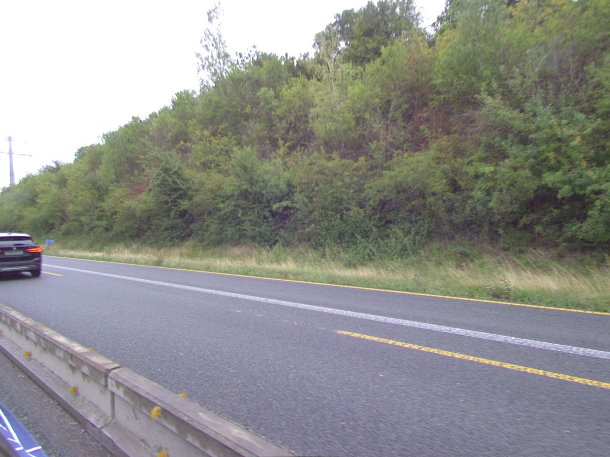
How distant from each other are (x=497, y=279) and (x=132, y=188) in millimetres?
32667

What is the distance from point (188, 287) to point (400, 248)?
678 cm

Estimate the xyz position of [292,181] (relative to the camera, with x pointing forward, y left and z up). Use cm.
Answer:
(1920, 62, 233)

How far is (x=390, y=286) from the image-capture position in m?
9.56

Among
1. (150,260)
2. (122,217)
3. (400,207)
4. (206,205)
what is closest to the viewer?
(400,207)

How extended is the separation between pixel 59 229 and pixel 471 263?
134 feet

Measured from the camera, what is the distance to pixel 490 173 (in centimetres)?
1188

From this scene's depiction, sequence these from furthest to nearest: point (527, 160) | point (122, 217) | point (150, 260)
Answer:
1. point (122, 217)
2. point (150, 260)
3. point (527, 160)

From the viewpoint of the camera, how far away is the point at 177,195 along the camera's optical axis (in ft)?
75.2

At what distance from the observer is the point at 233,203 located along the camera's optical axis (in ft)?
63.4

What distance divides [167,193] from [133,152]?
762 inches

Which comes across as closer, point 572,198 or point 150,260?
point 572,198

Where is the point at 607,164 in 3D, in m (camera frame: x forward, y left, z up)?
(10.32, -8.20, 1.68)

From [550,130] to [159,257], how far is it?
64.1ft

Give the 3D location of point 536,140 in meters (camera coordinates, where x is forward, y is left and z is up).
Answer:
(12.03, -7.30, 2.70)

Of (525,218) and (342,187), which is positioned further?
(342,187)

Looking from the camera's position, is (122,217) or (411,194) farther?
(122,217)

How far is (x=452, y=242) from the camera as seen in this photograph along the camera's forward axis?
1248 cm

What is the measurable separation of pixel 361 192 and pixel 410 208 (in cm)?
226

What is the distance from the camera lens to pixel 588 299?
724cm

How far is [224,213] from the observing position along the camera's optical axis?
1952 centimetres

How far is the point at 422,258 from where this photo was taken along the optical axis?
12170mm

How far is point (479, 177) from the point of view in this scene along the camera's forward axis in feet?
41.8
